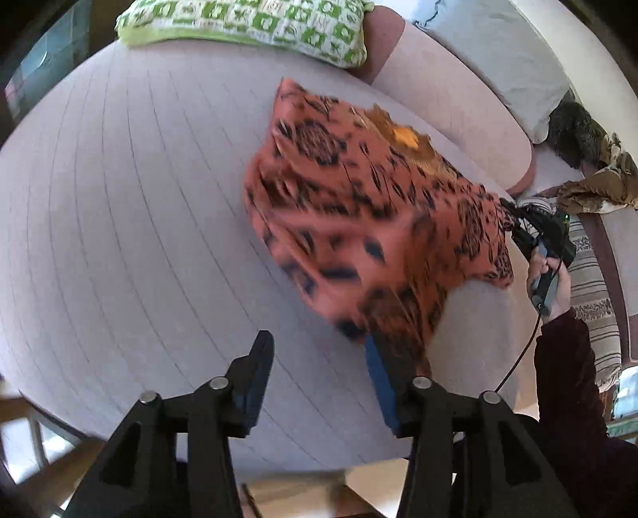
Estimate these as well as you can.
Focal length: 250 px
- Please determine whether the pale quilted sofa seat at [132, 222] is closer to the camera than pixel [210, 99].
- Yes
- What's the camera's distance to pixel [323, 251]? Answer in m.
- 0.180 m
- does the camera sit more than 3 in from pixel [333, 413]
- Yes
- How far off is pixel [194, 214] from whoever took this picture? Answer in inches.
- 7.1 in
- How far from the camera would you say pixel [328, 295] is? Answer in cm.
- 16.8 cm
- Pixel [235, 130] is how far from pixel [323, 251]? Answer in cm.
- 17.7 cm
